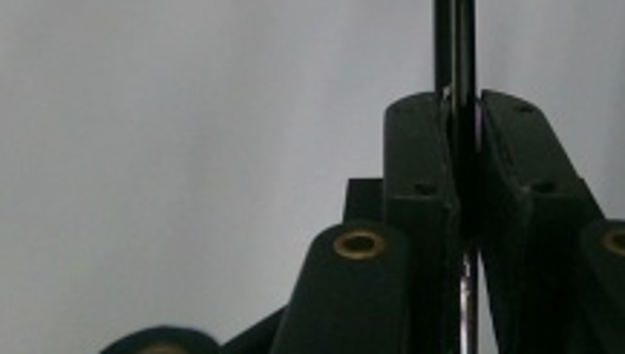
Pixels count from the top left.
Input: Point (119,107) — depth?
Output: ~21.0 centimeters
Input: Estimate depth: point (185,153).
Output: ~20.5 centimeters
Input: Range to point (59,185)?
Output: ~20.4 centimeters
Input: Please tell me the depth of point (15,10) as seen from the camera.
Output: ~22.2 centimeters
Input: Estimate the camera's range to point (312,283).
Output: ~6.8 centimeters
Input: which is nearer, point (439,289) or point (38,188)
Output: Point (439,289)
